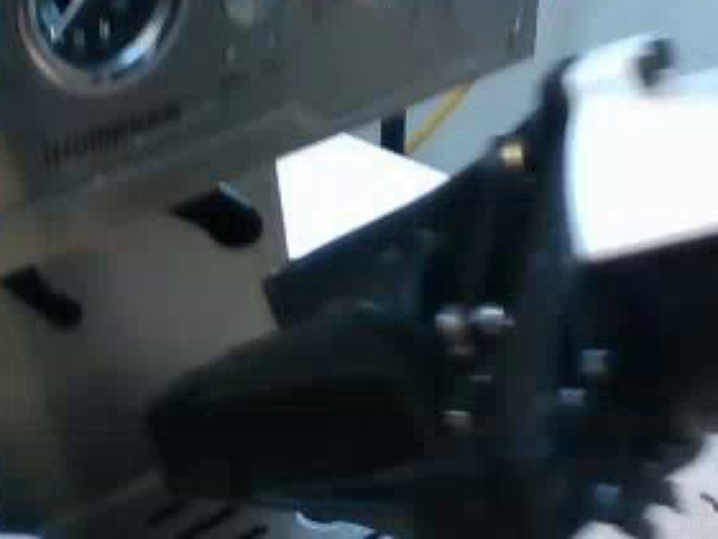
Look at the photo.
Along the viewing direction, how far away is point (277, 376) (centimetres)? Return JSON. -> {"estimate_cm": 29.0}
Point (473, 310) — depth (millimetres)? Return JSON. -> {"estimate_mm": 270}
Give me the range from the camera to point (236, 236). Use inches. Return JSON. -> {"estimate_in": 17.9}
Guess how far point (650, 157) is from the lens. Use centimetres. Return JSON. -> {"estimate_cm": 25.4}
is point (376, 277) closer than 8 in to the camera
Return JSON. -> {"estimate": false}
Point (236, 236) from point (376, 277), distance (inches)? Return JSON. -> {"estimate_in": 6.8}
